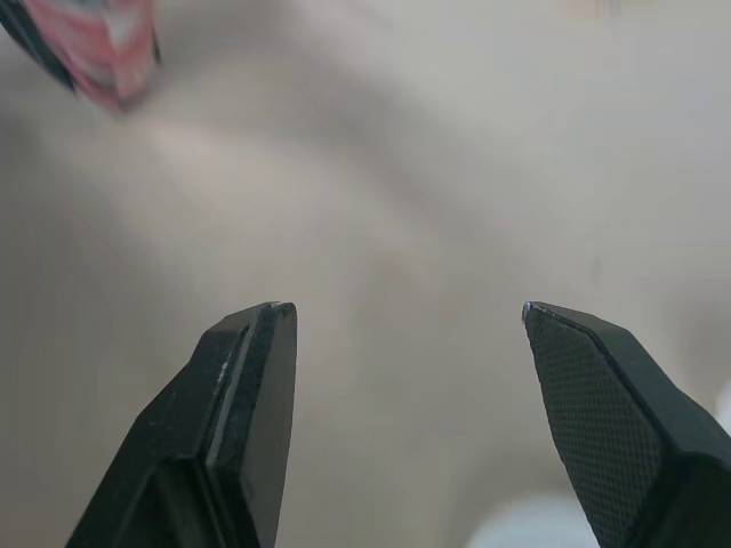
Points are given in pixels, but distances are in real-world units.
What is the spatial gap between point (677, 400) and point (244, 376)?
0.204 ft

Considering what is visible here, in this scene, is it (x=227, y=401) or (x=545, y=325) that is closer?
(x=227, y=401)

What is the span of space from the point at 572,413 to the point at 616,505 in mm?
16

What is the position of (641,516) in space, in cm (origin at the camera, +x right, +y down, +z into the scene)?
(3.8, 3.4, 6.1)

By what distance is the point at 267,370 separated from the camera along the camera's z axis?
0.070 metres

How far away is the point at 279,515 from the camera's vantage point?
7.2 cm

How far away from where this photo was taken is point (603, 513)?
2.74 inches

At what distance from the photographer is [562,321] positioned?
86 mm

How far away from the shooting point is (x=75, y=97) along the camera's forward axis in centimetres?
27.9

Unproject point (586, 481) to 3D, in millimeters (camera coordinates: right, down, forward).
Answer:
(37, 35, 75)

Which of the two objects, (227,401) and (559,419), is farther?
(559,419)

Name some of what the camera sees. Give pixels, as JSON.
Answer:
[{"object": "held tube", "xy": [95, 48]}]

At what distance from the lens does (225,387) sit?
6.3 cm

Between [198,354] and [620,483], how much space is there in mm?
66

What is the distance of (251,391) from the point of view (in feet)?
0.212

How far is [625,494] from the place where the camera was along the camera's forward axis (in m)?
0.065
